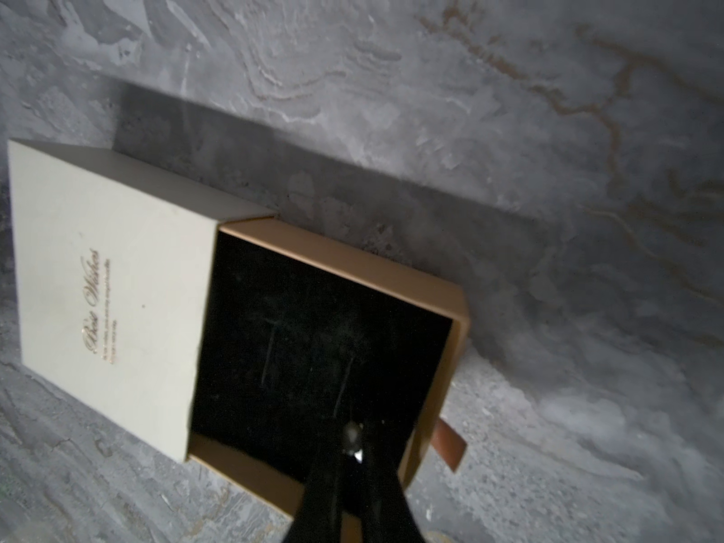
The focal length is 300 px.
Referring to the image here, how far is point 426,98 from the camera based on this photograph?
97 millimetres

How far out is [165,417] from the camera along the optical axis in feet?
0.37

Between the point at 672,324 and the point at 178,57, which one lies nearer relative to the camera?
the point at 672,324

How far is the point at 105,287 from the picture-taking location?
10.7cm

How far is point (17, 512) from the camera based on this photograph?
237mm

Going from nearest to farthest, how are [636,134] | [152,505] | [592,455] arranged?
[636,134] → [592,455] → [152,505]

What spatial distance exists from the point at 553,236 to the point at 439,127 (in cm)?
4.8

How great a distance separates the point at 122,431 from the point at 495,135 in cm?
23.8

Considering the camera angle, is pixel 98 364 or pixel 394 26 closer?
pixel 394 26

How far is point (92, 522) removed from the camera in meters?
0.21

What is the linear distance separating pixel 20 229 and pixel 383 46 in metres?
0.15

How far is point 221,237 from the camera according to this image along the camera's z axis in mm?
100

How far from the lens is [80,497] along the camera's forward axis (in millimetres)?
206

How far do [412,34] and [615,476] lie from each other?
15.3 centimetres

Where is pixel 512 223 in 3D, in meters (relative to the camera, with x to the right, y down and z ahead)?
(0.048, -0.015, 0.099)

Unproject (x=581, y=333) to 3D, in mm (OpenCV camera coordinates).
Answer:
(71, 19, 100)

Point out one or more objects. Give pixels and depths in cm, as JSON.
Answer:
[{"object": "small shiny earring", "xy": [354, 435], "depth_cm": 8.6}]

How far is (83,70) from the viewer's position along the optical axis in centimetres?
13.1
